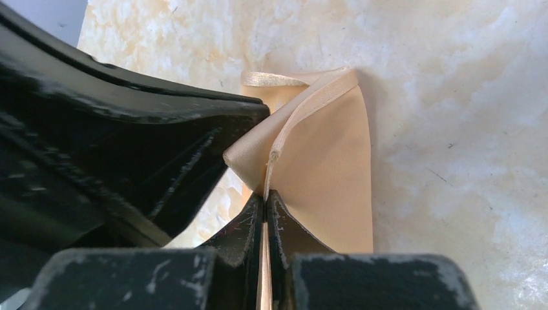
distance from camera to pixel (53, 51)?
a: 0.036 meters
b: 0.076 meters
b: 0.076 meters

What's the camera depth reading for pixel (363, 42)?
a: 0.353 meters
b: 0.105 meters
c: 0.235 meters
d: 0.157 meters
d: 0.157 meters

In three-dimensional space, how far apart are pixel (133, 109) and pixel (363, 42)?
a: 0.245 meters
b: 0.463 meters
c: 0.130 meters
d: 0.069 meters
c: 0.130 meters

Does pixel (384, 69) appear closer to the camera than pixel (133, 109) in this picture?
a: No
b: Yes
a: No

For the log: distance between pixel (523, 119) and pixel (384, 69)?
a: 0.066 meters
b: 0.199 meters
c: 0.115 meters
a: 0.066 meters

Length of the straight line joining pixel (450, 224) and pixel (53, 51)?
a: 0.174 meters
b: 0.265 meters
a: 0.174 meters

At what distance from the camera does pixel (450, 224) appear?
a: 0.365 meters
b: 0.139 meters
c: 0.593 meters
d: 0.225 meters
b: 0.139 meters

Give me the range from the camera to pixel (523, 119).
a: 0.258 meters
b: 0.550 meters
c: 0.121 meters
c: 0.121 meters

